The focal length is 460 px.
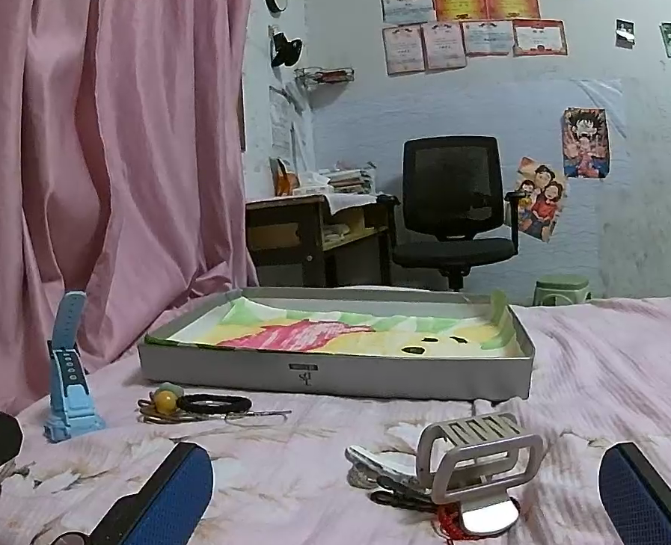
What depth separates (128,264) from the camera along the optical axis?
0.912 m

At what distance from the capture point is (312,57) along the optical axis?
234.1 centimetres

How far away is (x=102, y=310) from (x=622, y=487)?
822 mm

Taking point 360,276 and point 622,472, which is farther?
point 360,276

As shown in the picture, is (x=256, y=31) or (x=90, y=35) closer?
(x=90, y=35)

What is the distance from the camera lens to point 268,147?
1.875 metres

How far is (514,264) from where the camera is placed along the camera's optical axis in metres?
2.191

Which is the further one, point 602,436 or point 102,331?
point 102,331

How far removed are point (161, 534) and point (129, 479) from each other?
15.7 centimetres

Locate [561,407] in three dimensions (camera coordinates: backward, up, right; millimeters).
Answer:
(-299, -99, 165)

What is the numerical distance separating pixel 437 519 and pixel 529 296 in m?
2.196

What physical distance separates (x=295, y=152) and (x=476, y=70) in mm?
1000

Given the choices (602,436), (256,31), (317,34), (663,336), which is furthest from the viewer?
(317,34)

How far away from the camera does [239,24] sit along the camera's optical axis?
4.377ft

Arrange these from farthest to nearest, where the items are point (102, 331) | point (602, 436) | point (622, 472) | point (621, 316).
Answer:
point (102, 331) → point (621, 316) → point (602, 436) → point (622, 472)

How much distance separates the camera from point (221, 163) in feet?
3.807

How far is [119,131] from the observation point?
92.9 cm

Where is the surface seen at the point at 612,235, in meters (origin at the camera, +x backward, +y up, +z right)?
(-2.019, 0.213, 1.383)

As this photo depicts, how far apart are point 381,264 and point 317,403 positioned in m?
1.973

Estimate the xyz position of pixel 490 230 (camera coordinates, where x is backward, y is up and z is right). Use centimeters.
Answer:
(-209.3, 20.7, 72.8)

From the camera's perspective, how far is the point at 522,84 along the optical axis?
205.4 centimetres

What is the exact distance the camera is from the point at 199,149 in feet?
3.725

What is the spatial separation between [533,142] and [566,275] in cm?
69.9
